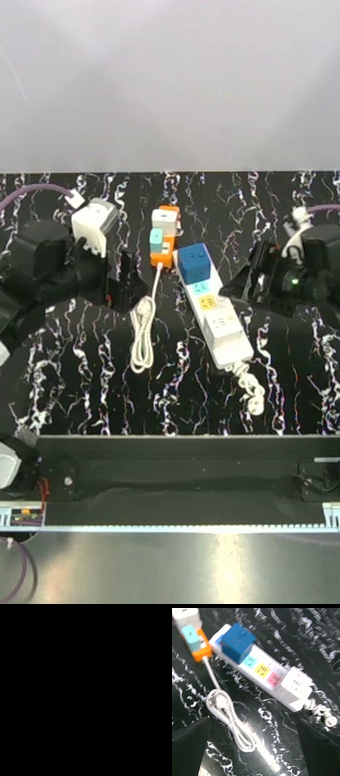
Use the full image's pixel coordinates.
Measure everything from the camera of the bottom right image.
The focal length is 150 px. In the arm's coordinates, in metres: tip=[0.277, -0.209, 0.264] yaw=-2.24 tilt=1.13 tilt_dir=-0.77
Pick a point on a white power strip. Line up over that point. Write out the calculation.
White power strip: at (264, 672)
Going straight down, the gripper lands at: (234, 733)
Gap right in the image ≈ 0.072 m
Gap up in the image ≈ 0.160 m
Image right, in the arm's axes = (cos(yaw), sin(yaw)) = (cos(-2.24), sin(-2.24)) = (-0.620, -0.784)
Image up, in the arm's axes = (-sin(yaw), cos(yaw)) = (0.784, -0.620)
Move = gap right × image right + gap up × image up = 0.072 × (-0.620, -0.784) + 0.160 × (0.784, -0.620) = (0.081, -0.156) m
Goal = tip + move = (0.277, -0.209) + (0.081, -0.156) = (0.358, -0.365) m
Distance to move = √(0.081² + (-0.156)²) = 0.176 m
Lined up before moving (within 0.02 m)? 0.176 ≥ 0.02, so no
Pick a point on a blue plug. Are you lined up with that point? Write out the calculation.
Blue plug: at (238, 640)
Going straight down, the gripper lands at: (234, 733)
Gap right in the image ≈ -0.006 m, ignoring height (the point only appears right of the landing spot because of the viewpoint)
Gap up in the image ≈ 0.201 m
Image right, in the arm's axes = (cos(yaw), sin(yaw)) = (cos(-2.24), sin(-2.24)) = (-0.620, -0.784)
Image up, in the arm's axes = (-sin(yaw), cos(yaw)) = (0.784, -0.620)
Move = gap right × image right + gap up × image up = -0.006 × (-0.620, -0.784) + 0.201 × (0.784, -0.620) = (0.161, -0.120) m
Goal = tip + move = (0.277, -0.209) + (0.161, -0.120) = (0.438, -0.329) m
Distance to move = √(0.161² + (-0.120)²) = 0.201 m
Lined up (within 0.02 m)? 0.201 ≥ 0.02, so no
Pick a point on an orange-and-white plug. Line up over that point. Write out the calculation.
Orange-and-white plug: at (194, 635)
Going straight down, the gripper lands at: (234, 733)
Gap right in the image ≈ -0.104 m
Gap up in the image ≈ 0.212 m
Image right, in the arm's axes = (cos(yaw), sin(yaw)) = (cos(-2.24), sin(-2.24)) = (-0.620, -0.784)
Image up, in the arm's axes = (-sin(yaw), cos(yaw)) = (0.784, -0.620)
Move = gap right × image right + gap up × image up = -0.104 × (-0.620, -0.784) + 0.212 × (0.784, -0.620) = (0.231, -0.050) m
Goal = tip + move = (0.277, -0.209) + (0.231, -0.050) = (0.508, -0.259) m
Distance to move = √(0.231² + (-0.050)²) = 0.236 m
Lined up before moving (within 0.02 m)? 0.236 ≥ 0.02, so no
